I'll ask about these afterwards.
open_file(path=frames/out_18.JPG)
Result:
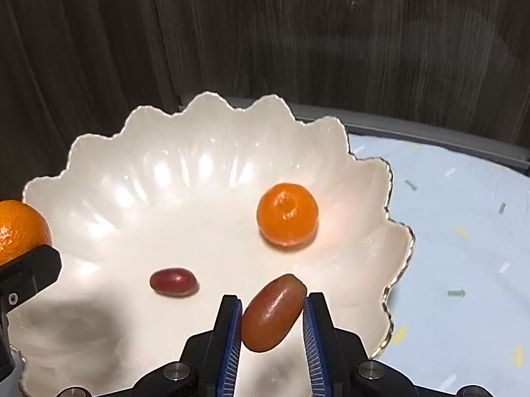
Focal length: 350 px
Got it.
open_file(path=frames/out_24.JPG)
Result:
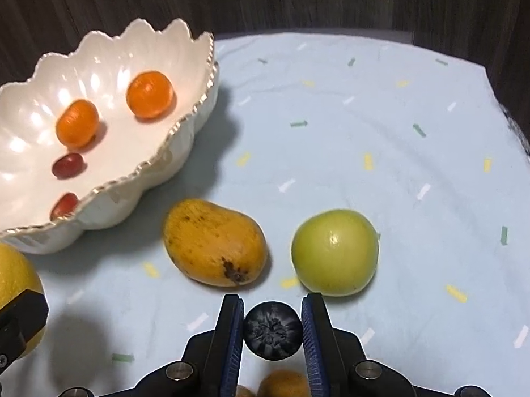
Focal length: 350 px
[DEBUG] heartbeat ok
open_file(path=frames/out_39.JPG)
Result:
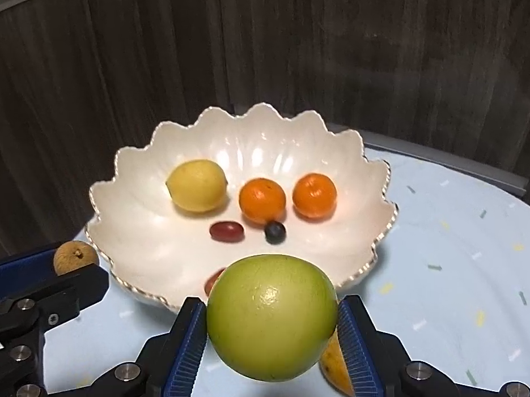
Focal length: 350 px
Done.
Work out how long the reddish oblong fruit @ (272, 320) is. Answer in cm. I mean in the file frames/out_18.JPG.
3.0
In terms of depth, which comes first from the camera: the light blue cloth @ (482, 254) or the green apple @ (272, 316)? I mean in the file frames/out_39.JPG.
green apple
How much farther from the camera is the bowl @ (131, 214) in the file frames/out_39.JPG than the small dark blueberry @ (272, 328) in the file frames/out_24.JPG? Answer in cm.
23.4
